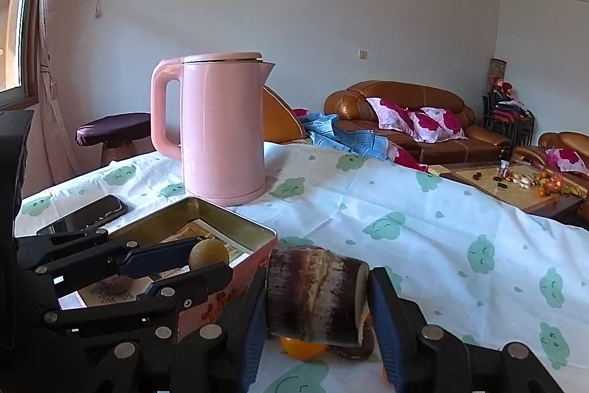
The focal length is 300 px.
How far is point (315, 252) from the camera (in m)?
0.112
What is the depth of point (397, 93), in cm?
281.0
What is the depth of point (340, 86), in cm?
280.2
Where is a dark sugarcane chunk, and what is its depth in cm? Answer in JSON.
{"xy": [315, 296], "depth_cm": 9.9}
